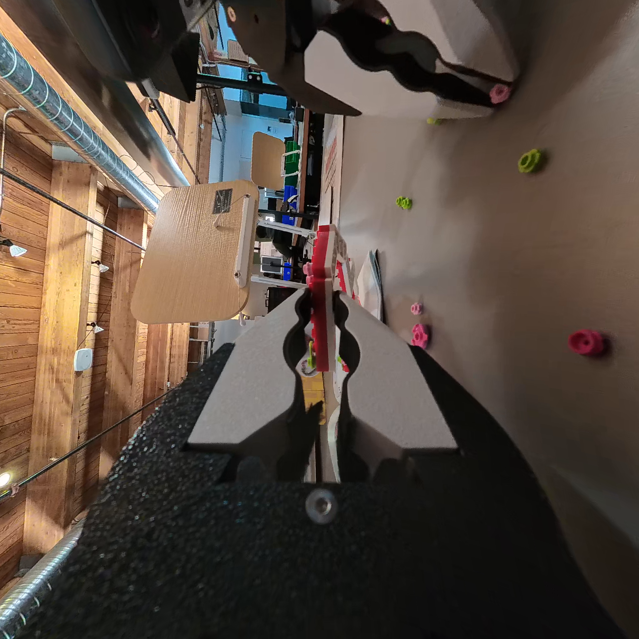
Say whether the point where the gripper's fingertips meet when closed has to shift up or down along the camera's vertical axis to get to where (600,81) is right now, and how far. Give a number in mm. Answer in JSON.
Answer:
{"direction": "up", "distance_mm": 55}

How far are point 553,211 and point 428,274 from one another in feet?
0.250

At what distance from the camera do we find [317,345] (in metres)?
0.138

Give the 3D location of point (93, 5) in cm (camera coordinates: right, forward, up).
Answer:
(-8.5, 10.0, 11.7)

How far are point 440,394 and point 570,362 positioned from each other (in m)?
0.044

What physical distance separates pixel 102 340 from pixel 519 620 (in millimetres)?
5146

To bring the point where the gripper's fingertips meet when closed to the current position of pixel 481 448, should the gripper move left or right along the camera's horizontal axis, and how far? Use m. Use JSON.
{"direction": "right", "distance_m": 0.038}

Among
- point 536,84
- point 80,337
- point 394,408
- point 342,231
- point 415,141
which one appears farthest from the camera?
point 80,337

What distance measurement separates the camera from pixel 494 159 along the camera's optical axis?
0.388ft

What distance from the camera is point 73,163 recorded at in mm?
3031

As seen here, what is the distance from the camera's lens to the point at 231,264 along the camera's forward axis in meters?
0.525

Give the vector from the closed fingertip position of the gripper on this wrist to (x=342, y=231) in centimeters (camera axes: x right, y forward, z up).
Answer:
(3.5, 25.4, 11.8)

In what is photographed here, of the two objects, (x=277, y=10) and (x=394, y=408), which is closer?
(x=394, y=408)

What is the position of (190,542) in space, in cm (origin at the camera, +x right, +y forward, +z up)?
(-2.2, 4.5, -3.7)

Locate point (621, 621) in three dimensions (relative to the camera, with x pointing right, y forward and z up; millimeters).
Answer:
(76, 68, -76)

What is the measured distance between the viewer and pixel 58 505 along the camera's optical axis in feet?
9.682

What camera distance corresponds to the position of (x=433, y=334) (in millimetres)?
157

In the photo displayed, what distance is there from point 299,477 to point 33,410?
4223mm

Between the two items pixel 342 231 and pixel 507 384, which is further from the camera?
pixel 342 231

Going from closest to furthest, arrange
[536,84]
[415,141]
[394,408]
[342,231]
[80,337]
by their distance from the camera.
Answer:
[394,408], [536,84], [415,141], [342,231], [80,337]

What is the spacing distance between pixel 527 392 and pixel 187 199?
2.306ft

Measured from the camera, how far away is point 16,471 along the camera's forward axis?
2.773m

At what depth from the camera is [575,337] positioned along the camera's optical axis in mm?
79

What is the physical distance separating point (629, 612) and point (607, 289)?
0.081 m

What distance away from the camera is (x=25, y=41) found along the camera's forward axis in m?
2.014

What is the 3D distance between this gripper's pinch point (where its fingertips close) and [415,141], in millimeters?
139
